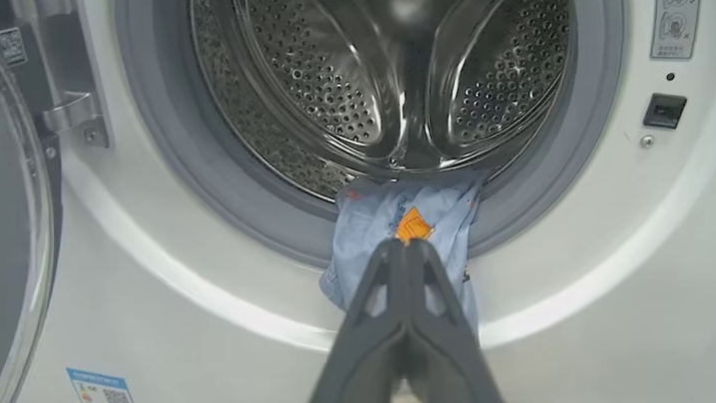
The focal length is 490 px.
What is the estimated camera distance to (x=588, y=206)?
1.113 feet

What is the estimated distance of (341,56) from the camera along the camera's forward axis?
647 millimetres

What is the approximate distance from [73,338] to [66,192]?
0.604ft

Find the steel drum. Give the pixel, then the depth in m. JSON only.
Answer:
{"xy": [403, 11], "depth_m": 0.591}

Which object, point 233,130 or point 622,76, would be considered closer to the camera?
point 622,76

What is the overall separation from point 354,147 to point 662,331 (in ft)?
1.473

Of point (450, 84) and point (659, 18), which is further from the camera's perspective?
point (450, 84)

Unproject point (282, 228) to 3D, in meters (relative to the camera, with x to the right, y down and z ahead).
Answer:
(-0.061, 0.023, 0.417)

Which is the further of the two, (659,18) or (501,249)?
(501,249)

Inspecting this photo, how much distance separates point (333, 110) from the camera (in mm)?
684

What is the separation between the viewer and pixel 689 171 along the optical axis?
0.300m

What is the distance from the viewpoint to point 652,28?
268mm

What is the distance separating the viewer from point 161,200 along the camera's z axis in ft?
1.363

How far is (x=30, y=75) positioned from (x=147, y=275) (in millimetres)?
182

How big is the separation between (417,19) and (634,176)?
35.8cm

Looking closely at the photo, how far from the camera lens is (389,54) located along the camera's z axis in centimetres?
62.7

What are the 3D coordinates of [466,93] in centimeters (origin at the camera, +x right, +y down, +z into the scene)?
(13.6, -13.5, 60.8)

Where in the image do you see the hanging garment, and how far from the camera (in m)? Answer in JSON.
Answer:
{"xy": [359, 235], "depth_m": 0.405}

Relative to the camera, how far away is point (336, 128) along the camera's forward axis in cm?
69.2
